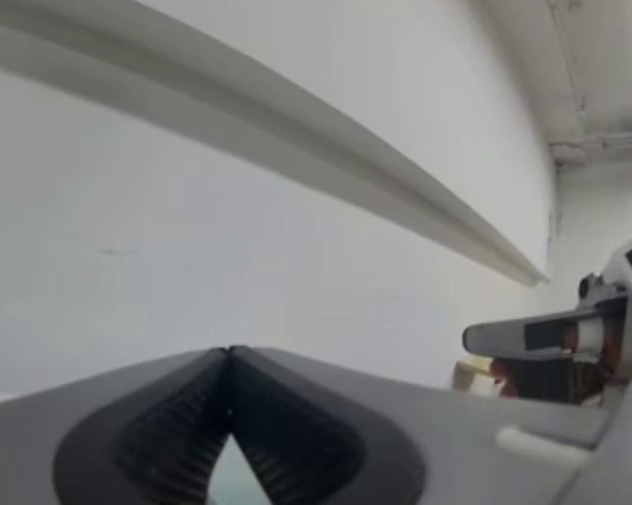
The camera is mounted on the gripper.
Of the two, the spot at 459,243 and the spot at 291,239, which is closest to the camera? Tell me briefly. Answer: The spot at 291,239.
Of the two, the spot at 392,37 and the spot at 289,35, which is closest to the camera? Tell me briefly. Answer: The spot at 289,35.
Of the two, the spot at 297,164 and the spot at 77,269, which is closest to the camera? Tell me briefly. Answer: The spot at 77,269.
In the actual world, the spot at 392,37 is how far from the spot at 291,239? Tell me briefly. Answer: Close to 26.8 inches.
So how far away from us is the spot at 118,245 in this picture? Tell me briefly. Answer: Its depth is about 20.2 inches.
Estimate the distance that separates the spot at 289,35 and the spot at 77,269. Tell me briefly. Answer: I'd say 25.9 inches.
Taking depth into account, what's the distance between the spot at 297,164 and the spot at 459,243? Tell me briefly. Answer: I get 46.6 inches.
